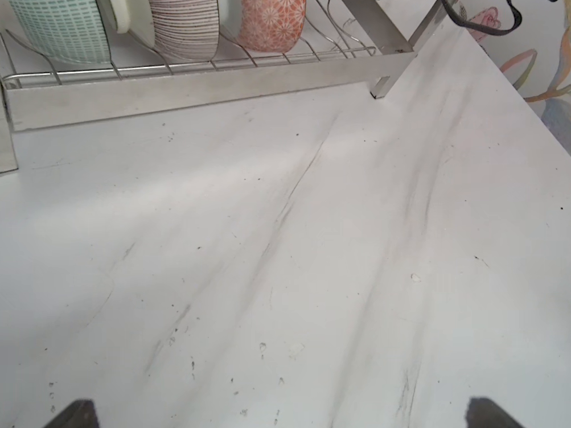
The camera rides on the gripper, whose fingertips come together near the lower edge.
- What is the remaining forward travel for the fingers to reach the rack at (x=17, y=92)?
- 14.0 cm
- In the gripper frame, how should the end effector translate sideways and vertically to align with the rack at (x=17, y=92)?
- left by 13.4 cm; up by 4.8 cm
